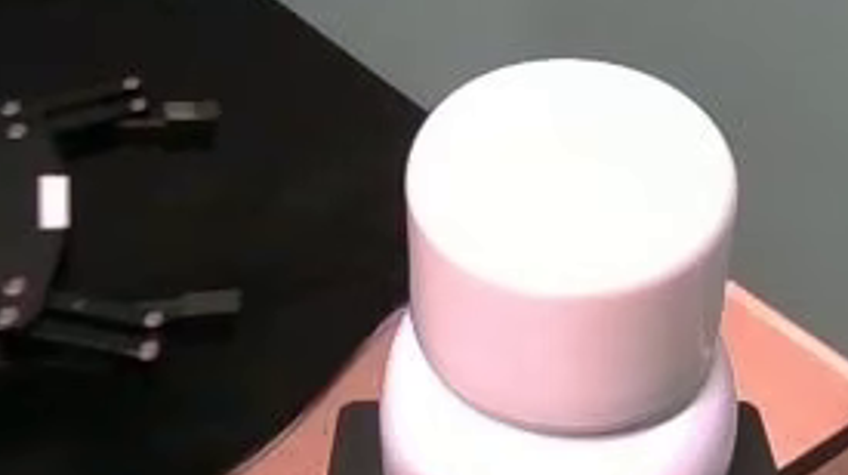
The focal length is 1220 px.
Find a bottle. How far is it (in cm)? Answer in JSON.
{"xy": [556, 380], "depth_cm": 11.8}
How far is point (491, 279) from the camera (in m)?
0.113
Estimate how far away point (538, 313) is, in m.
0.113
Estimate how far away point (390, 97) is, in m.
0.740
